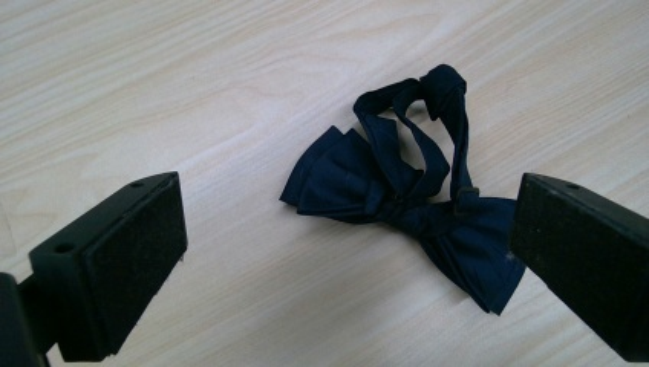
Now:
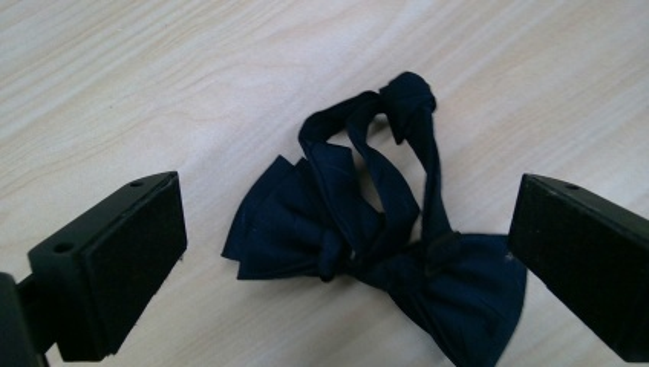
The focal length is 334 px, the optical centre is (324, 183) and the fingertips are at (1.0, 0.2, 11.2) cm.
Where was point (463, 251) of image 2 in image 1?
[481, 210]
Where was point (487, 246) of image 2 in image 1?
[500, 208]
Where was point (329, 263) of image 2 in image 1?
[374, 206]
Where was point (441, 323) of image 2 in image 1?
[462, 263]
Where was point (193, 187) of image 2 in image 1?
[257, 146]
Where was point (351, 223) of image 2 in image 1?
[394, 173]
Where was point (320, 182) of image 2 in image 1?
[372, 142]
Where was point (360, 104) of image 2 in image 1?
[403, 89]
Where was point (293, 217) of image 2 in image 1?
[344, 172]
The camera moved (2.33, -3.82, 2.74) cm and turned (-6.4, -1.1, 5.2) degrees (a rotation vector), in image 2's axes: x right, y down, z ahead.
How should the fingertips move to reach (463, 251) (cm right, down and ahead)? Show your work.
Same point in image 1: (481, 210)
Lens distortion: small
With the camera's turn undone = (481, 210) rotated by (6.4, 1.1, -5.2) degrees = (489, 158)
Shift in y = 158 − 251 = -93 px
Pixels from centre = 158 − 183 = -25 px
Depth = (focal length × move down − pixels from centre × move ahead) / shift = (334 × (-3.82) − (-25) × 2.74) / (-93) = (-1275.88 − (-68.5)) / (-93) = -1207.38 / (-93) = 13.0 cm
Right of the camera = (x − centre x) × depth / focal length = (463 − 324) × 13.0 / 334 = 5.4 cm
Down from the camera = (y − centre y) × depth / focal length = (251 − 183) × 13.0 / 334 = 2.6 cm
From the fingertips = (right, down, depth) − fingertips = (5.4, 2.6, 13.0) − (1.0, 0.2, 11.2) = (4.4, 2.4, 1.8) cm
Between the fingers? no
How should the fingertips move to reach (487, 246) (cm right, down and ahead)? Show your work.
Same point in image 1: (500, 208)
Lens distortion: small
With the camera's turn undone = (500, 208) rotated by (6.4, 1.1, -5.2) degrees = (508, 154)
Shift in y = 154 − 246 = -92 px
Pixels from centre = 154 − 183 = -29 px
Depth = (focal length × move down − pixels from centre × move ahead) / shift = (334 × (-3.82) − (-29) × 2.74) / (-92) = (-1275.88 − (-79.46)) / (-92) = -1196.42 / (-92) = 13.0 cm
Right of the camera = (x − centre x) × depth / focal length = (487 − 324) × 13.0 / 334 = 6.3 cm
Down from the camera = (y − centre y) × depth / focal length = (246 − 183) × 13.0 / 334 = 2.5 cm
From the fingertips = (right, down, depth) − fingertips = (6.3, 2.5, 13.0) − (1.0, 0.2, 11.2) = (5.3, 2.3, 1.8) cm
Between the fingers? no
